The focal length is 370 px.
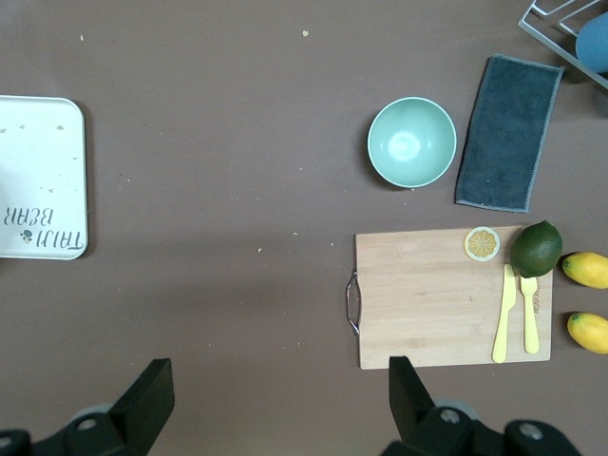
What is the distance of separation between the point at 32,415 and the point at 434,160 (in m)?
0.833

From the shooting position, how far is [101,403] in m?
0.659

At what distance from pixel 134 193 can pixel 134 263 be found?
0.394 feet

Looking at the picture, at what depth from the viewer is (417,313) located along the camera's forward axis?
24.35 inches

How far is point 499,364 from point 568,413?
0.159m

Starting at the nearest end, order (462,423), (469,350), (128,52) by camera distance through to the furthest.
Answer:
(462,423) → (128,52) → (469,350)

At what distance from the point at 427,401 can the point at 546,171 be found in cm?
62.4

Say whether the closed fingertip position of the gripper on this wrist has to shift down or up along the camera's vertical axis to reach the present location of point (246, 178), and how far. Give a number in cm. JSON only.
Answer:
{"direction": "up", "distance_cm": 14.5}

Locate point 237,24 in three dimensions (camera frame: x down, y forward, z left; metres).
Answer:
(-0.326, 0.579, 0.110)

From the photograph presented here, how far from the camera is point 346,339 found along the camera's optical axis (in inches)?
25.16

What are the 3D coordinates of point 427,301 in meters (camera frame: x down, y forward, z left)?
(0.121, 0.616, -0.205)

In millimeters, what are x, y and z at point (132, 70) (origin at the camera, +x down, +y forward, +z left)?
(-257, 590, 281)

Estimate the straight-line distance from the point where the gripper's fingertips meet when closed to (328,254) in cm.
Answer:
46.1

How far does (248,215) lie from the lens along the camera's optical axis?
2.020ft

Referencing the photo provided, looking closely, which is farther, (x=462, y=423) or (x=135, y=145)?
(x=135, y=145)

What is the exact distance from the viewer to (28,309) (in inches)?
25.16

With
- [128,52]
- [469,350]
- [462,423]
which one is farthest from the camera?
[469,350]

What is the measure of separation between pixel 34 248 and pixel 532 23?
901 millimetres

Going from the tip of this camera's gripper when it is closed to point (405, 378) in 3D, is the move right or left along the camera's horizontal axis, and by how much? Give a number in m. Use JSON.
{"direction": "right", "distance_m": 0.045}

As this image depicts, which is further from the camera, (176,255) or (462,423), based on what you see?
(176,255)

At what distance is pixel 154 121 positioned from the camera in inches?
23.58

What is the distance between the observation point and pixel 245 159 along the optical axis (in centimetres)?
60.5

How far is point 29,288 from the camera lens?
63.4cm

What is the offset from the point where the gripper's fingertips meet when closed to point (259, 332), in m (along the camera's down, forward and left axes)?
(0.120, 0.476, 0.070)

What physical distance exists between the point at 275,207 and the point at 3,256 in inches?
18.75

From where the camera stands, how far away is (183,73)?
58.9 centimetres

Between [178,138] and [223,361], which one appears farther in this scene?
[223,361]
